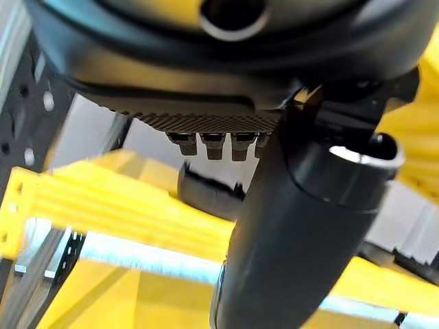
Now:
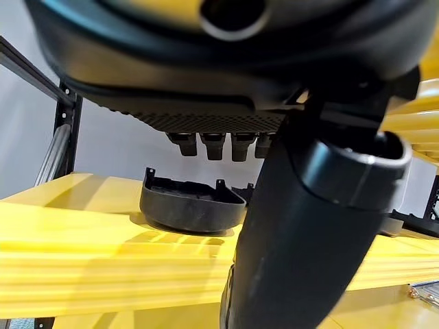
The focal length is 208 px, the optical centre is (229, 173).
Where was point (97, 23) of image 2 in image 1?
on the gripper
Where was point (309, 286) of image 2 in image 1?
on the gripper
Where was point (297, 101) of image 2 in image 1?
on the gripper
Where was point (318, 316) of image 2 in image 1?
on the gripper
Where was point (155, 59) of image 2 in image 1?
on the gripper
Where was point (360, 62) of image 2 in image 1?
on the gripper
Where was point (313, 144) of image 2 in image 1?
on the gripper
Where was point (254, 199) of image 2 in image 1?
on the gripper
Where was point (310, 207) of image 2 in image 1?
on the gripper
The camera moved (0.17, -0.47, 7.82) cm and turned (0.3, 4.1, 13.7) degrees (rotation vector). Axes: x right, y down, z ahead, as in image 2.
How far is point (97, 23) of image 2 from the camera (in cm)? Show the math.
Match in image 1: it moves with the camera, so can't triangulate
Depth by eye ≈ 4.2 cm
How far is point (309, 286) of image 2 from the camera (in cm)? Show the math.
Match in image 1: it moves with the camera, so can't triangulate
Depth by eye ≈ 6.2 cm
